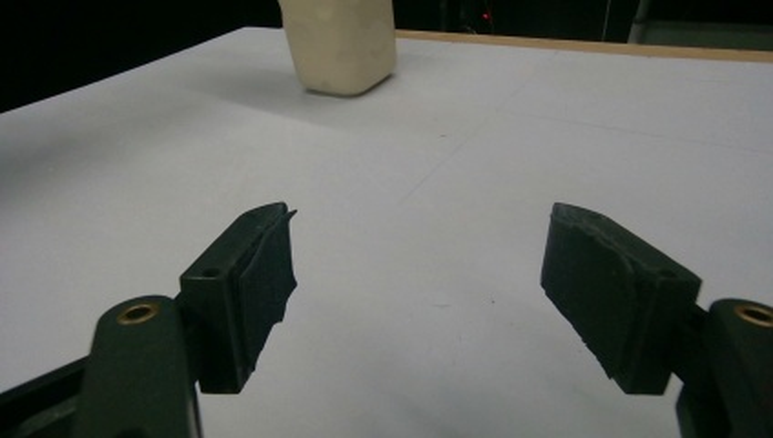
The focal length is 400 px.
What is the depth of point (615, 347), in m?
0.08
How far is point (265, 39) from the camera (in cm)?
57.3
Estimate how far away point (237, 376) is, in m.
0.07
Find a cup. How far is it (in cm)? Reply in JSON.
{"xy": [341, 44], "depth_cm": 32.7}
